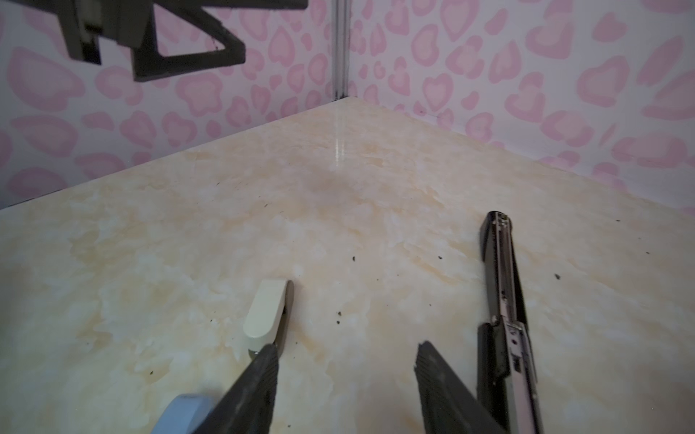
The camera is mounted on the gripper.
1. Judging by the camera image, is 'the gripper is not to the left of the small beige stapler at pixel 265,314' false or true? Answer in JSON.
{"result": "true"}
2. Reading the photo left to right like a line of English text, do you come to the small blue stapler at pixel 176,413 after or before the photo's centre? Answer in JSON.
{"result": "before"}
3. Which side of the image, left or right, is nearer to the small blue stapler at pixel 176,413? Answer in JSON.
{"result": "left"}
